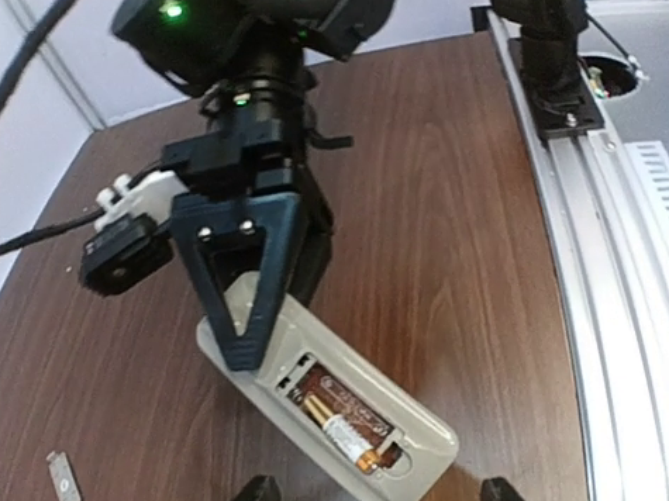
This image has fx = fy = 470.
Measured in 3D, the distance from the spot at pixel (x=90, y=54) to the spot at pixel (x=254, y=362) is 794 millimeters.
The spot at pixel (x=472, y=266) appears at a camera distance of 354 millimeters.
The spot at pixel (x=472, y=266) and the spot at pixel (x=168, y=268) are 301 millimeters apart.
